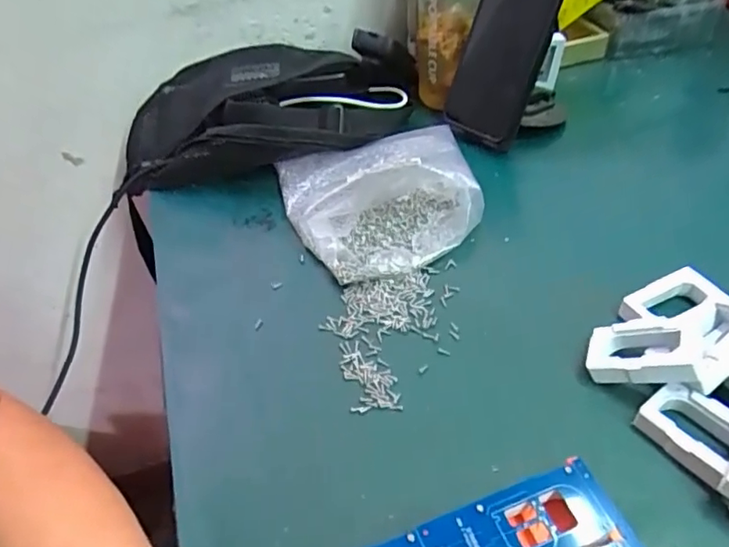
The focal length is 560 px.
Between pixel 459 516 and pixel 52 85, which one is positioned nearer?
pixel 459 516

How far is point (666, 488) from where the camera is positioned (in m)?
0.307

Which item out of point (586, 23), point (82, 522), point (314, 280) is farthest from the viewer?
point (586, 23)

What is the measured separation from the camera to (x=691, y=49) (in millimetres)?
622

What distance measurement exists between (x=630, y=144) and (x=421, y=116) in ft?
1.042

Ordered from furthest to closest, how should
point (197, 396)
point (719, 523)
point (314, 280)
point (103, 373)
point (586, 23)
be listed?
point (103, 373)
point (586, 23)
point (314, 280)
point (197, 396)
point (719, 523)

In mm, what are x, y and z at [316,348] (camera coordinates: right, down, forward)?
(-33, 52, 389)

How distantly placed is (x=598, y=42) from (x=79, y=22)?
53.3 cm

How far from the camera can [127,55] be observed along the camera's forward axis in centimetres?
55.8

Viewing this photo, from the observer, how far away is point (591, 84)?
642 millimetres

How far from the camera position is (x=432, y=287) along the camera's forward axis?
1.367ft

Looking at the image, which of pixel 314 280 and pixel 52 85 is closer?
pixel 314 280

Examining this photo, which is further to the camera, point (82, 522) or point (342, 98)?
point (342, 98)

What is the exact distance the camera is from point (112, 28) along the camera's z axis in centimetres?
53.8

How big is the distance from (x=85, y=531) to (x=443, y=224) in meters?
0.318

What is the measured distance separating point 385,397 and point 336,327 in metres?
0.068

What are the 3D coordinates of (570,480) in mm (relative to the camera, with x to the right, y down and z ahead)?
(105, 106, 285)

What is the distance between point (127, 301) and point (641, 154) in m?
0.720

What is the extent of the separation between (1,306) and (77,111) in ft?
1.114

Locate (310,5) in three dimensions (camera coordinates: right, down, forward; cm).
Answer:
(-5.6, -28.0, 58.6)

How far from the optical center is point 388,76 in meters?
0.586

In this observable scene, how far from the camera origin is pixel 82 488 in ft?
0.920

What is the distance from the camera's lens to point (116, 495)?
0.941 ft
